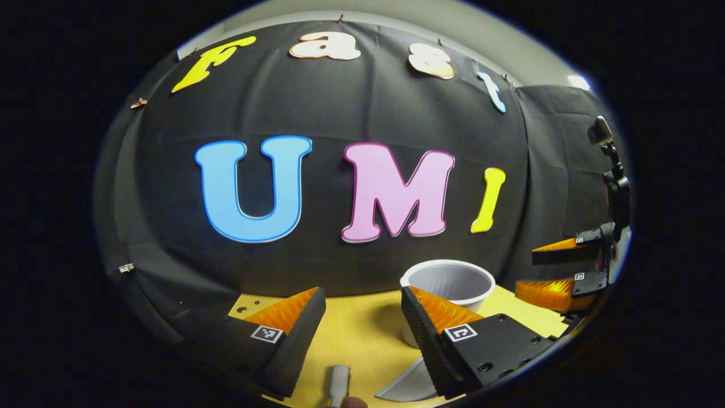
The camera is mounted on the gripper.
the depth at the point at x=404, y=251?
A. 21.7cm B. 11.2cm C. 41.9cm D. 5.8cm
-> C
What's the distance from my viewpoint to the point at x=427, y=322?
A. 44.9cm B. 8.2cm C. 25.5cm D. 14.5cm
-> B
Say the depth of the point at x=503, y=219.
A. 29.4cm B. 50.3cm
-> B
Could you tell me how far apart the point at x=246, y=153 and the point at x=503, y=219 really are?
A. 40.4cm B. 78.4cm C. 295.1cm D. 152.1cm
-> B
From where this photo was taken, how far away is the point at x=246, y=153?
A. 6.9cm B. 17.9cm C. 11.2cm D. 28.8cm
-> D
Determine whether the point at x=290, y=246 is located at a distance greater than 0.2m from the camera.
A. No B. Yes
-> B
